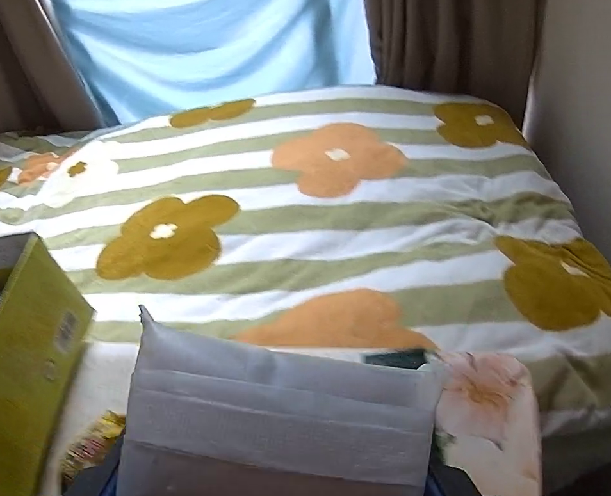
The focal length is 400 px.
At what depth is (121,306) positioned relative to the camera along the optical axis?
0.618 metres

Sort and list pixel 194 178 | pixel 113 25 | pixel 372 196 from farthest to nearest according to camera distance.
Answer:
pixel 113 25, pixel 194 178, pixel 372 196

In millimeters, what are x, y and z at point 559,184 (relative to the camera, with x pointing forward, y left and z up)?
(951, -720, 220)

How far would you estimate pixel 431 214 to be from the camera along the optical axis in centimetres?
71.0

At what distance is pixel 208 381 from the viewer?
91 millimetres

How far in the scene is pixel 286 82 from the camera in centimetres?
138.3

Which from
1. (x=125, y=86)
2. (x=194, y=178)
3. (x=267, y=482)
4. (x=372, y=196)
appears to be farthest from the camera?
(x=125, y=86)

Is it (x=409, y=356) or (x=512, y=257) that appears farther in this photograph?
(x=512, y=257)

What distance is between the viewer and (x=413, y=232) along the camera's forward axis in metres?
0.683

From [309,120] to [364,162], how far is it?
235 millimetres

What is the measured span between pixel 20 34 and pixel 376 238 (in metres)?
1.441

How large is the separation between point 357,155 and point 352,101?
0.267 meters

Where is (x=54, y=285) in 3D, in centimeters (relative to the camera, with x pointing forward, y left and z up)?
(30.8, 22.9, -2.5)

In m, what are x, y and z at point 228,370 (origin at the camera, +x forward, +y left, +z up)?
(0.094, 0.019, -0.031)

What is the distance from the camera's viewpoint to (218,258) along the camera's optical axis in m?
0.687

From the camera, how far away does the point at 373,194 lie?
767 mm

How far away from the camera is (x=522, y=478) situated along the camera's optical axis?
21.1cm

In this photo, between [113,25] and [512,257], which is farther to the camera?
[113,25]

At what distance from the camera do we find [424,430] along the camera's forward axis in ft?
0.296

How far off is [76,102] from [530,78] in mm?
1619

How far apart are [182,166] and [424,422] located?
36.84 inches

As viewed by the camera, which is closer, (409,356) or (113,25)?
(409,356)

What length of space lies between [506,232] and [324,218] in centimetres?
33.8
